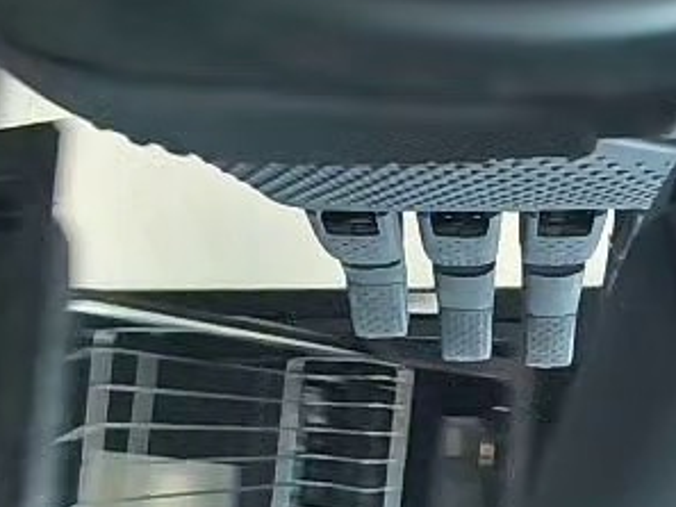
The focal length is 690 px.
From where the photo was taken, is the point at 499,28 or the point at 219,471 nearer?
the point at 499,28

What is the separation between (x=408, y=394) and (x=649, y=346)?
47.2cm

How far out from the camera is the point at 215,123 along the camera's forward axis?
0.07 metres

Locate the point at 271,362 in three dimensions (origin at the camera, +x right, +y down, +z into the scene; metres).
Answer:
(-0.052, 0.091, 0.588)

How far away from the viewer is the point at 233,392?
60.4 cm

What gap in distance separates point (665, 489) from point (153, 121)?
0.198 feet

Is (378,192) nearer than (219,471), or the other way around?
(378,192)

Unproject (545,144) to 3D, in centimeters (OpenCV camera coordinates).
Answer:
(2.1, -1.1, 6.9)

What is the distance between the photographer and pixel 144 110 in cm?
7.3

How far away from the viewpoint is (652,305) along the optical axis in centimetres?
5.8

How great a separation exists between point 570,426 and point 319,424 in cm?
50.0

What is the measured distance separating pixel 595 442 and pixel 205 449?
0.58 metres

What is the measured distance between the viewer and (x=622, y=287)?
0.06 meters

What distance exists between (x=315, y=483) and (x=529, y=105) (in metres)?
0.53

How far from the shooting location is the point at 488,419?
48.0 centimetres

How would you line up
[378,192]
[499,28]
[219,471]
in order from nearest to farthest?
[499,28]
[378,192]
[219,471]

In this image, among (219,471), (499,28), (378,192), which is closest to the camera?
(499,28)

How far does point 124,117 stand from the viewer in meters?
0.07

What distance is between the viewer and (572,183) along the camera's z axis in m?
0.10

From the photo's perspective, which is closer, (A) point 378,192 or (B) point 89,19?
(B) point 89,19

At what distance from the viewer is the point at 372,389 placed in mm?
534

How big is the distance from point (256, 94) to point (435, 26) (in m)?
0.02

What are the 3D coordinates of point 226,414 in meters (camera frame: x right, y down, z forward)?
(-0.091, 0.137, 0.604)
